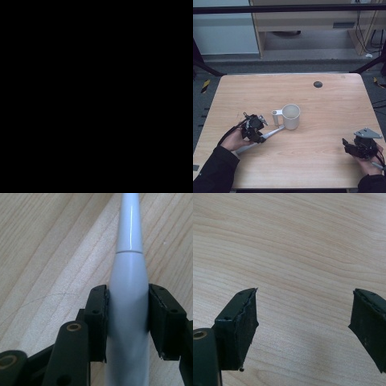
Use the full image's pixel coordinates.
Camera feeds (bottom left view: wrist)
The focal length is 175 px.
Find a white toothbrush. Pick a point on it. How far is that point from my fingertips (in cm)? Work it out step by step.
Where the fingertips would meet: pixel (124, 301), depth ≈ 11.4 cm
White toothbrush: pixel (129, 302), depth ≈ 8.7 cm
Forward = object depth - fingertip depth = 8.7 - 11.4 = -2.7 cm
Right of the fingertips ≈ 0.0 cm
Down from the fingertips ≈ -0.1 cm
Total distance = √(forward² + right² + down²) = √((-2.7)² + 0.0² + (-0.1)²) = 2.7 cm
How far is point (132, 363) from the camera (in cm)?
8.6
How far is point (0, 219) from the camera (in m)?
0.111
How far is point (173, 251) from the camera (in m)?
0.114
